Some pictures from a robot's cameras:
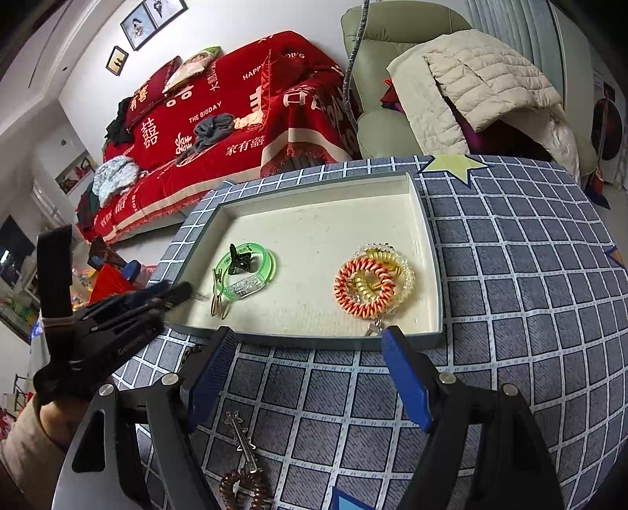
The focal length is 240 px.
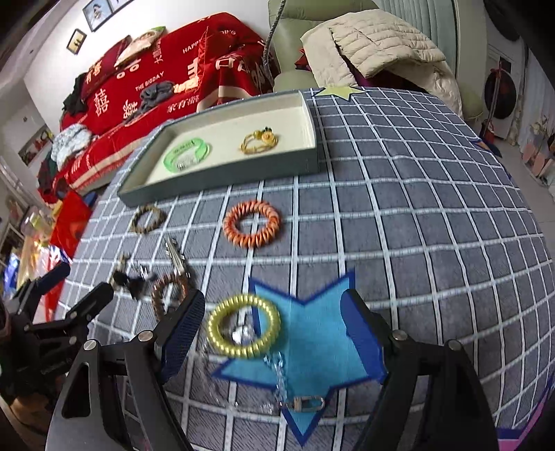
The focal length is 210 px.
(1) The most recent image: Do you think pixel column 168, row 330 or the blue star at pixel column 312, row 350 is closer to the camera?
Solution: pixel column 168, row 330
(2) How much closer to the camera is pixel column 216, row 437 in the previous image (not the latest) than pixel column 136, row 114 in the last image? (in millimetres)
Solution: 904
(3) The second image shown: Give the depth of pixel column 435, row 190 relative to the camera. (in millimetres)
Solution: 181
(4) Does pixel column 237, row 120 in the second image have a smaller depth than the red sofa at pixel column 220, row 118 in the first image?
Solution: Yes
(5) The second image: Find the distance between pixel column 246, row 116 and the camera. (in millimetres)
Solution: 355
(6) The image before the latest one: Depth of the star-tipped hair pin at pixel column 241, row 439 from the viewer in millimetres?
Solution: 161
